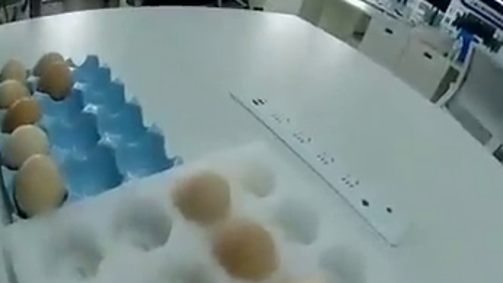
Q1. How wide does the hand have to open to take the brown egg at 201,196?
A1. approx. 3.9 cm

